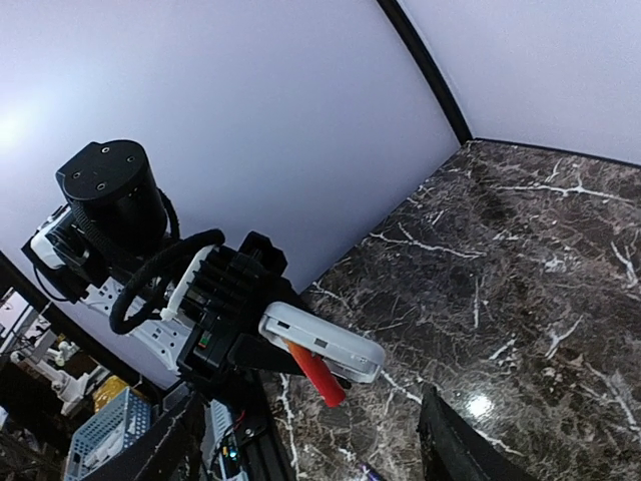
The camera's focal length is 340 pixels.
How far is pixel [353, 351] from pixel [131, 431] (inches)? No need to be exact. 28 inches.
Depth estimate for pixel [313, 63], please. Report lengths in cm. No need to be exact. 64 centimeters.
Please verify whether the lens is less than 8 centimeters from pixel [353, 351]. No.
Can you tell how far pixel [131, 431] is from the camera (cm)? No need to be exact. 59 centimeters.
